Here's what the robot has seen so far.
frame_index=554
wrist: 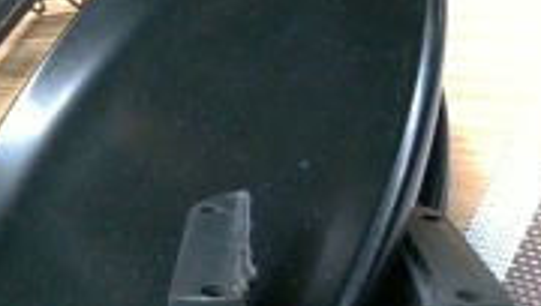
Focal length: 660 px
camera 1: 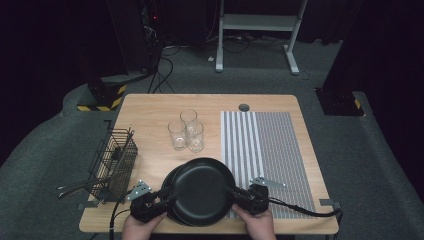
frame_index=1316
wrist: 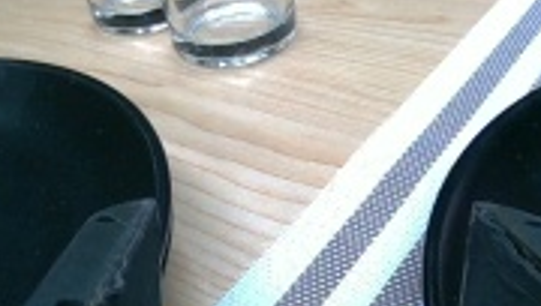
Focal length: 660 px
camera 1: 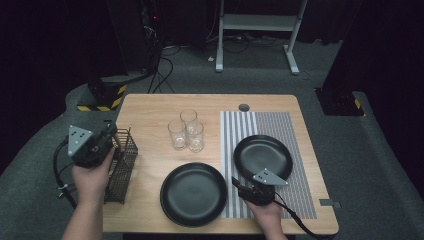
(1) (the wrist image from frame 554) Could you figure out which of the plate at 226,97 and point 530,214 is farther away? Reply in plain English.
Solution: Of the plate at 226,97 and point 530,214, the camera is farther from the plate at 226,97.
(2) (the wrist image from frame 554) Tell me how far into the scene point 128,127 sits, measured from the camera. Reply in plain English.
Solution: The camera sees point 128,127 at a depth of 8.6in.
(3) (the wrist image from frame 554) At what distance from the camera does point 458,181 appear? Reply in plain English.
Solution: The depth of point 458,181 is 6.9in.
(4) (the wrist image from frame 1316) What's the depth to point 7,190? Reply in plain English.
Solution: Seen from the camera, point 7,190 lies at a depth of 8.2in.
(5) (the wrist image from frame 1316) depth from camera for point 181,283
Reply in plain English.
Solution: The distance between the lens and point 181,283 is 7.5in.
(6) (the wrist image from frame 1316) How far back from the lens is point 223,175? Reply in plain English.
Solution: The distance between the lens and point 223,175 is 9.0in.
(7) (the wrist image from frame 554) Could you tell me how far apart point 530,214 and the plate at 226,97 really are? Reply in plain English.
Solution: Measured point to point, point 530,214 and the plate at 226,97 are 3.4in apart.
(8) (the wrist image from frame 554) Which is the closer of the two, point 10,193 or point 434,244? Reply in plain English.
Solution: In the depth comparison of point 10,193 and point 434,244, the closer one is point 434,244.
